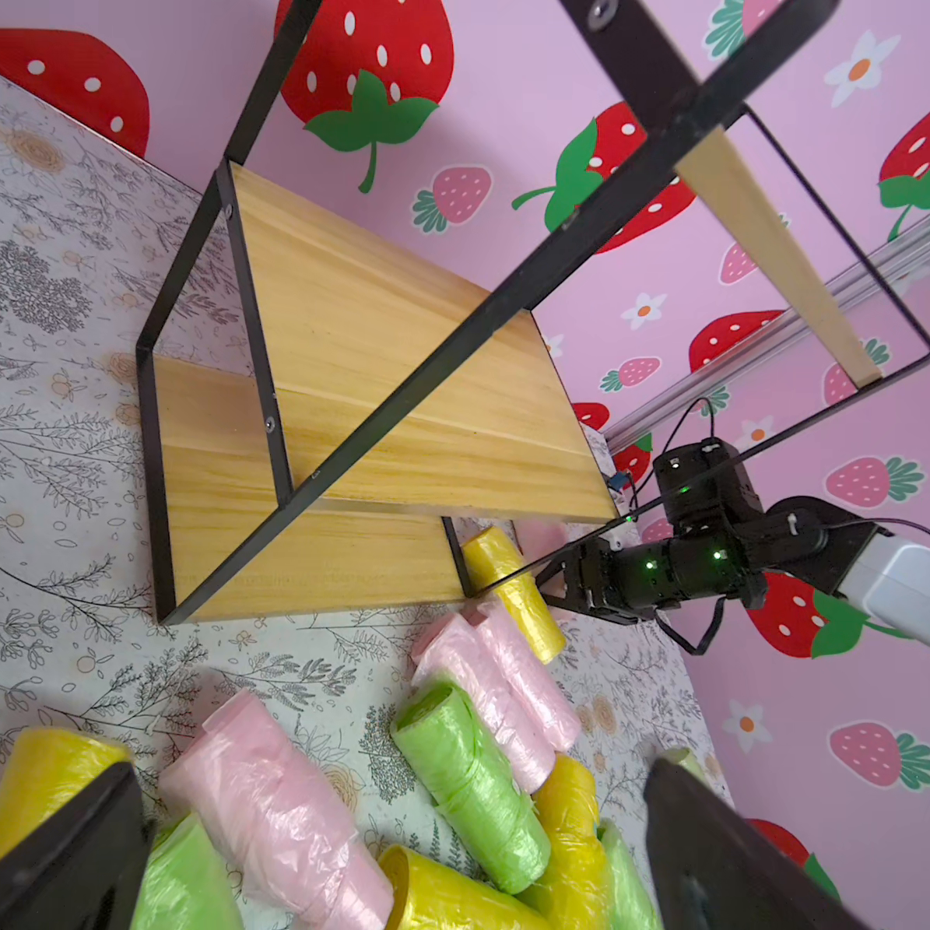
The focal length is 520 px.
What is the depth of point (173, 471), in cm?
36.3
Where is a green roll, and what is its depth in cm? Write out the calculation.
Location: (450, 750)
Opposite edges: (439, 811), (509, 766)
Apparent size = sqrt((509 - 439)^2 + (811 - 766)^2) = 83 px
Real size: about 5.8 cm
Depth = focal length * real size / apparent size = 520 * 5.8 / 83 = 36.3 cm
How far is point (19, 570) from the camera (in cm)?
29.2
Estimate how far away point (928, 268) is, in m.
0.684
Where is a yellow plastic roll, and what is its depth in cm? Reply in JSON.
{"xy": [56, 760], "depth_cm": 23.1}
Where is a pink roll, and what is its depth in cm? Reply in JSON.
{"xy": [275, 815], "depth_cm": 27.3}
